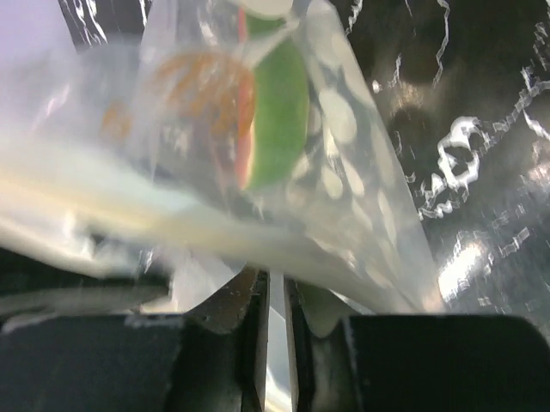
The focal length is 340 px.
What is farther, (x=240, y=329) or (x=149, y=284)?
(x=149, y=284)

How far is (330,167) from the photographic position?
10.45 inches

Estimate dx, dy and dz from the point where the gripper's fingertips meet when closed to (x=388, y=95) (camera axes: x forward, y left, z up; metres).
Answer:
(0.052, -0.068, 0.088)

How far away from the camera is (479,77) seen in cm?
16.3

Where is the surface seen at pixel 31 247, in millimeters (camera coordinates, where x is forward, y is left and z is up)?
(116, 86, -13)

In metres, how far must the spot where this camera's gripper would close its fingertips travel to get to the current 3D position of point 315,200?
0.14

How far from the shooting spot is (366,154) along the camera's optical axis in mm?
244

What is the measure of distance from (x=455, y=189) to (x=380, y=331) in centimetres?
19.7

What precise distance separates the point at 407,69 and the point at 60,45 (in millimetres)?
561

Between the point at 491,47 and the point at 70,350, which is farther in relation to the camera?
the point at 491,47

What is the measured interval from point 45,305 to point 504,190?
22.0cm

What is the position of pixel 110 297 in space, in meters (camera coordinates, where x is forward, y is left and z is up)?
(0.125, 0.063, -0.033)

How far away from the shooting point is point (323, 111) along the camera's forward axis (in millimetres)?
246

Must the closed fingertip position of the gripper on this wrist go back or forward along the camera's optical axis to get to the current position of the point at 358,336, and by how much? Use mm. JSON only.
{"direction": "back", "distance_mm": 114}

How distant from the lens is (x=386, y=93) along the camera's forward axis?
20.1cm

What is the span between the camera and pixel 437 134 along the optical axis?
0.632 feet

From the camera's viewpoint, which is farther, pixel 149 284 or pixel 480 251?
pixel 480 251

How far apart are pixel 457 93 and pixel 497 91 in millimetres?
18

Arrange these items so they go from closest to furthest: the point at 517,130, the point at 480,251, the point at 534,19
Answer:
the point at 534,19, the point at 517,130, the point at 480,251

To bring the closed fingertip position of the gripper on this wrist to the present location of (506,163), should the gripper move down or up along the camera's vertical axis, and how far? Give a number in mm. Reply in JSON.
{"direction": "up", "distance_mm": 44}

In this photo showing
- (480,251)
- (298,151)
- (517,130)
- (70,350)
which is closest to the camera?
(70,350)

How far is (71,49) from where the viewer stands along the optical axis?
1.662ft

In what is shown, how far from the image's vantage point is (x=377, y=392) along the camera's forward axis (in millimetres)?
31

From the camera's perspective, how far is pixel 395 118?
0.20 meters

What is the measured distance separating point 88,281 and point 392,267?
22.1 centimetres

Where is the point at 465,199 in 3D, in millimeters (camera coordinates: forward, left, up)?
(202, -113, 6)

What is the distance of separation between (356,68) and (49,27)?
532 mm
